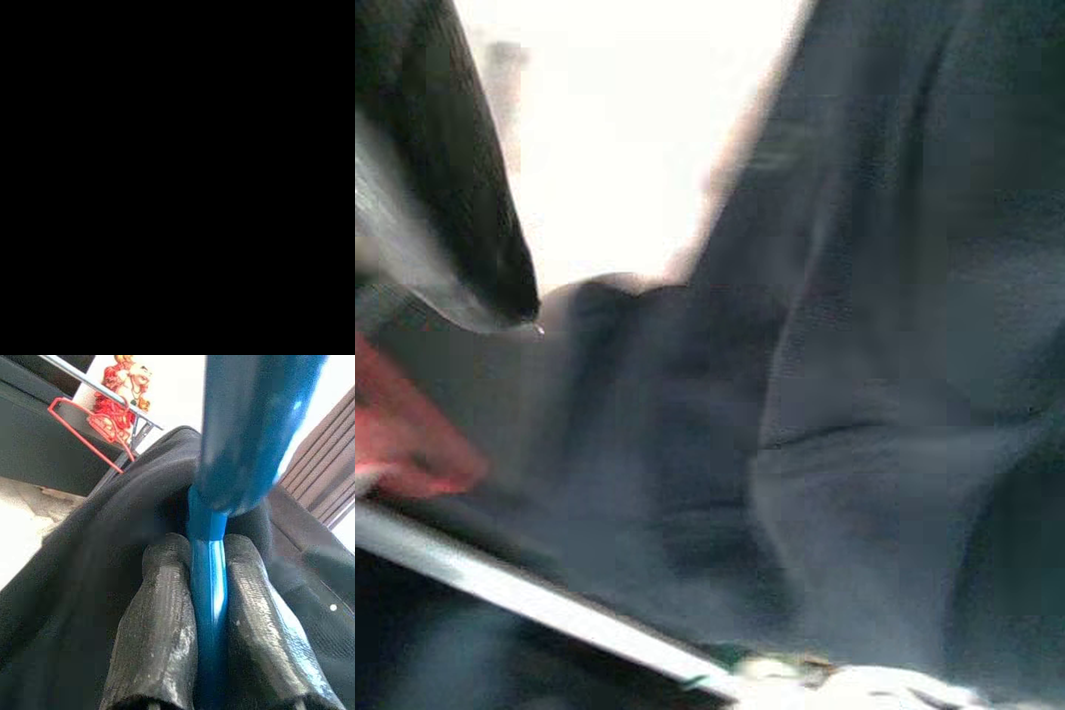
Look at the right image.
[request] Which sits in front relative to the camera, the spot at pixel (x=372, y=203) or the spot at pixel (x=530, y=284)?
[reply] The spot at pixel (x=372, y=203)
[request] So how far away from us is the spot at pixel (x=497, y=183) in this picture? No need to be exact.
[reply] Approximately 3 inches
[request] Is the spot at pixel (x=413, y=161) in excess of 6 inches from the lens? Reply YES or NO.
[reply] NO
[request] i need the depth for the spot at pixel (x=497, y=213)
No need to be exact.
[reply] Approximately 3 inches
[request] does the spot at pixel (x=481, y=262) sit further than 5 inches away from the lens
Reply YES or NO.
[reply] NO
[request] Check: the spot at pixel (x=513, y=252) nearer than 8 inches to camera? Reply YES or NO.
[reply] YES
